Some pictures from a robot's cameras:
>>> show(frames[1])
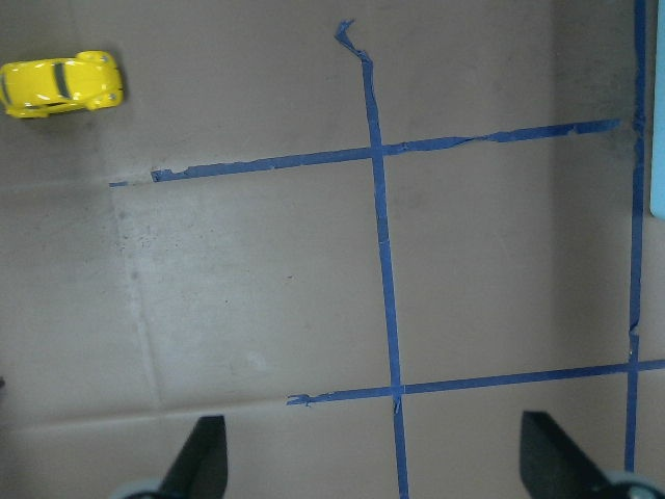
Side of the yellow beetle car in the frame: left.
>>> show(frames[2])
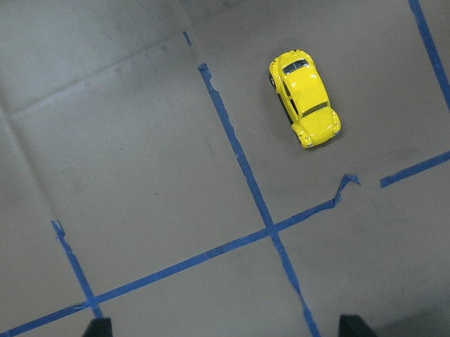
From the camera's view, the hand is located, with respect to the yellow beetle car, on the left.
